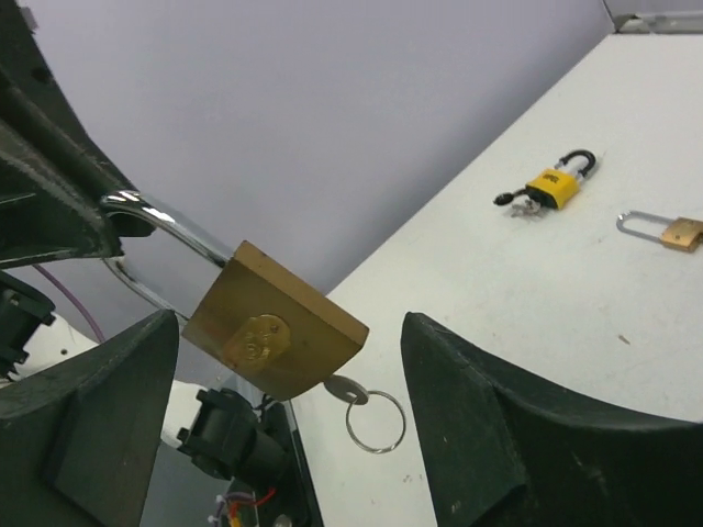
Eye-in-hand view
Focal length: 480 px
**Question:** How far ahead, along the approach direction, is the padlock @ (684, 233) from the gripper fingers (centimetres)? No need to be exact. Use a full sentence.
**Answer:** Looking down the gripper's axis, the fingertips are behind the padlock @ (684, 233) by 21 cm.

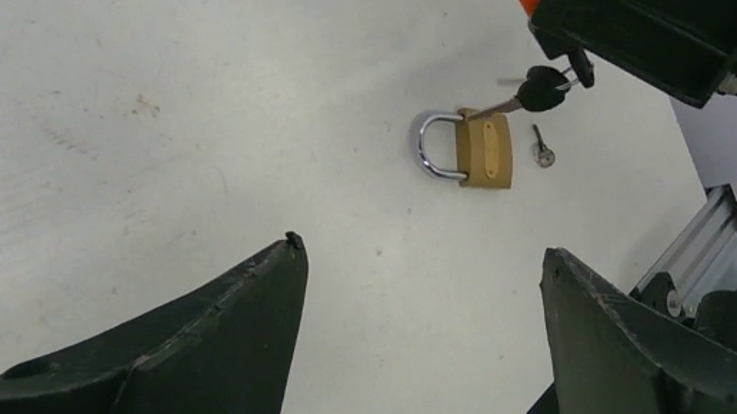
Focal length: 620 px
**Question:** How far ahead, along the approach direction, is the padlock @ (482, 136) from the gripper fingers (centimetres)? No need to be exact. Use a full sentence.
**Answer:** Looking down the gripper's axis, the fingertips are behind the padlock @ (482, 136) by 28 cm.

